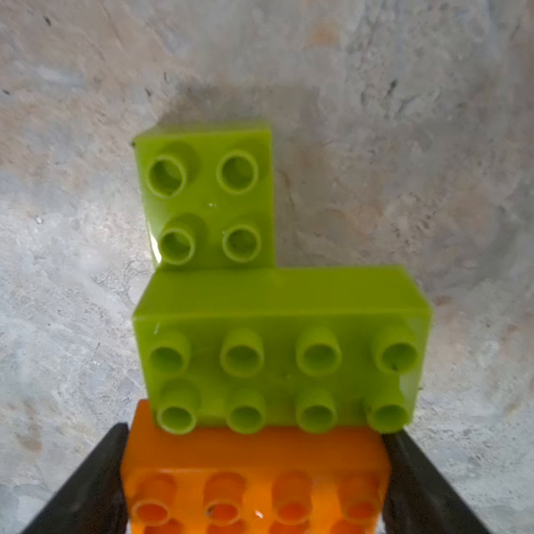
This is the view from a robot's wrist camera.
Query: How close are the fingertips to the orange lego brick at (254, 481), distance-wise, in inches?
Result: It measures 0.7 in.
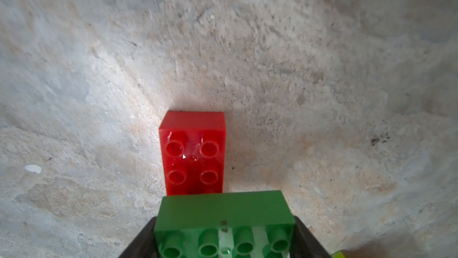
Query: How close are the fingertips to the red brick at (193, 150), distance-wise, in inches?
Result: It measures 1.5 in.
